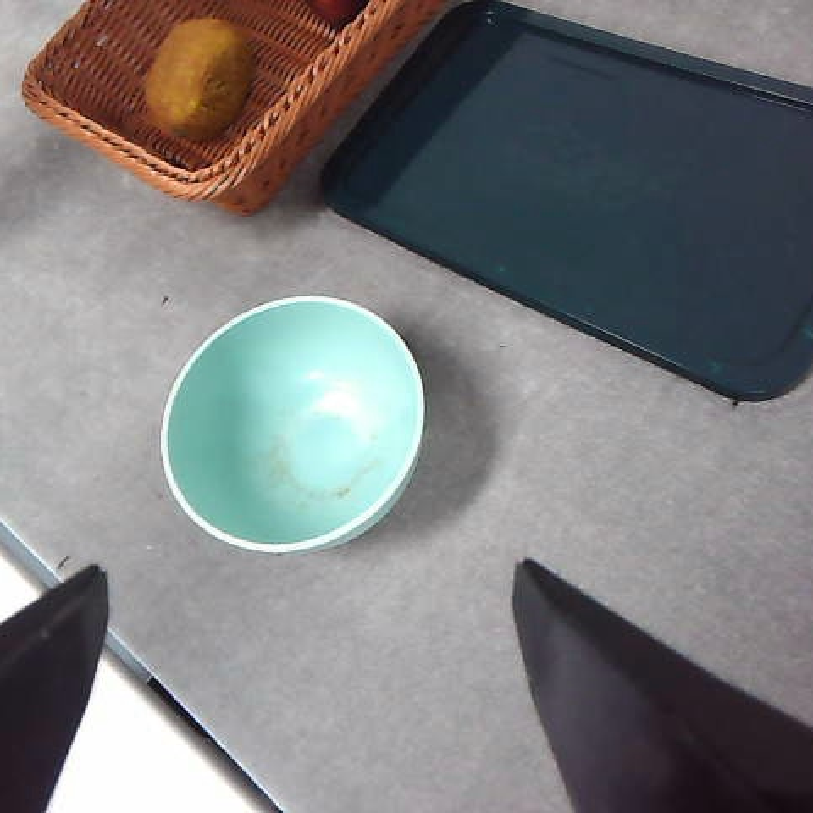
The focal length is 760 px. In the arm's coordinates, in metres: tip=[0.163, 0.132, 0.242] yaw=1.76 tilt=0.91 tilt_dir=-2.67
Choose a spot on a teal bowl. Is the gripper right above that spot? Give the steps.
Teal bowl: pixel (293, 414)
Going straight down, the gripper lands at: (489, 726)
Error right in the picture ≈ -0.082 m
Error up in the picture ≈ 0.148 m
Picture right, in the arm's axes = (cos(yaw), sin(yaw)) = (cos(1.76), sin(1.76)) = (-0.188, 0.982)
Picture up, in the arm's axes = (-sin(yaw), cos(yaw)) = (-0.982, -0.188)
Move = error right × picture right + error up × picture up = -0.082 × (-0.188, 0.982) + 0.148 × (-0.982, -0.188) = (-0.130, -0.108) m
Goal = tip + move = (0.163, 0.132) + (-0.130, -0.108) = (0.033, 0.024) m
Distance to move = √((-0.130)² + (-0.108)²) = 0.169 m
Lined up (within 0.02 m)? 0.169 ≥ 0.02, so no
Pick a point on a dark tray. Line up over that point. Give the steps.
Dark tray: pixel (641, 190)
Going straight down, the gripper lands at: (489, 726)
Error right in the picture ≈ 0.101 m
Error up in the picture ≈ 0.244 m
Picture right, in the arm's axes = (cos(yaw), sin(yaw)) = (cos(1.76), sin(1.76)) = (-0.188, 0.982)
Picture up, in the arm's axes = (-sin(yaw), cos(yaw)) = (-0.982, -0.188)
Move = error right × picture right + error up × picture up = 0.101 × (-0.188, 0.982) + 0.244 × (-0.982, -0.188) = (-0.259, 0.053) m
Goal = tip + move = (0.163, 0.132) + (-0.259, 0.053) = (-0.096, 0.185) m
Distance to move = √((-0.259)² + 0.053²) = 0.264 m
Lined up to begin with (within 0.02 m)? 0.264 ≥ 0.02, so no
